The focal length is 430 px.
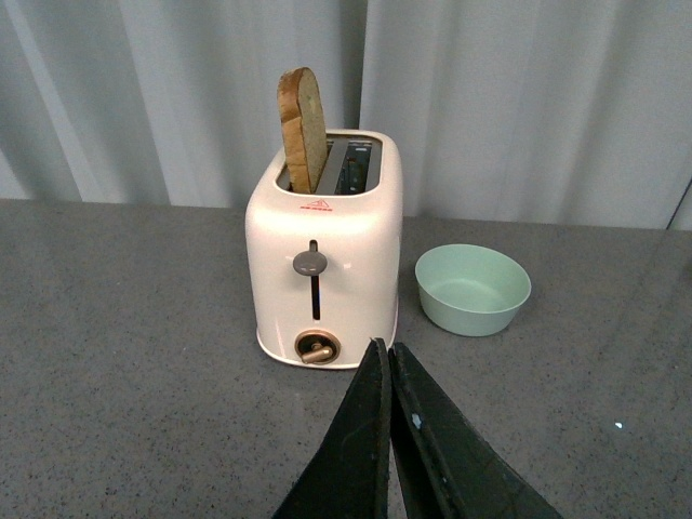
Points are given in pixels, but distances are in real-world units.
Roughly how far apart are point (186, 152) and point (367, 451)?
2.097 ft

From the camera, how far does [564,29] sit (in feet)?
1.654

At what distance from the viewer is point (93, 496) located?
304mm

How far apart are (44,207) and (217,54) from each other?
1.282ft

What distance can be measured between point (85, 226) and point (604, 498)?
700mm

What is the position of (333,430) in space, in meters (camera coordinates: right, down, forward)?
(-0.002, 0.027, 0.070)

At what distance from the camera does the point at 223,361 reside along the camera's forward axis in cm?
41.4

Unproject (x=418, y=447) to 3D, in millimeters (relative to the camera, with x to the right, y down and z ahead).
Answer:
(12, 30, 71)

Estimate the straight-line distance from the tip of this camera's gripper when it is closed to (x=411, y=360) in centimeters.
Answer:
1.2

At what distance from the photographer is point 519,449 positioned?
33.9 centimetres

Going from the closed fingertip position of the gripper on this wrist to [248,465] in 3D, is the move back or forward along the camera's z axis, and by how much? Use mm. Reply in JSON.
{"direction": "forward", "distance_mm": 225}

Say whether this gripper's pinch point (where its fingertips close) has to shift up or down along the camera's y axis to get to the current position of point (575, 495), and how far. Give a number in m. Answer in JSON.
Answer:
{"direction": "down", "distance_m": 0.144}

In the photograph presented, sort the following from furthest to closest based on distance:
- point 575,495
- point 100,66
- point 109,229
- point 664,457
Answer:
point 109,229, point 100,66, point 664,457, point 575,495

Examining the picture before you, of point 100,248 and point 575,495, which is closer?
point 575,495

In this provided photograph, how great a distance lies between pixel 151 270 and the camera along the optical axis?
541mm

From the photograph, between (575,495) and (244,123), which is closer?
(575,495)

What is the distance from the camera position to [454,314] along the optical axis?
419 mm

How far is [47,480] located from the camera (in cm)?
31.5

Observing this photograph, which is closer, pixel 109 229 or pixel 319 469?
pixel 319 469

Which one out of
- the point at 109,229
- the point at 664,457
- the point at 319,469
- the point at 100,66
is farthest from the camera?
the point at 109,229

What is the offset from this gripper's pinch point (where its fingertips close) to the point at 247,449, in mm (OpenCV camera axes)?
(-86, 123, 236)

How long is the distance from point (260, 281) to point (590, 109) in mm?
487

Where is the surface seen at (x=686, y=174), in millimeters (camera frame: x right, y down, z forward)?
(470, -126, 591)

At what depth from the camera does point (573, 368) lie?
0.414 metres

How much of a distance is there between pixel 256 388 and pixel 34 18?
52.8cm

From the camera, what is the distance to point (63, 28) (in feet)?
1.780

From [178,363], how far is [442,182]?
43.1cm
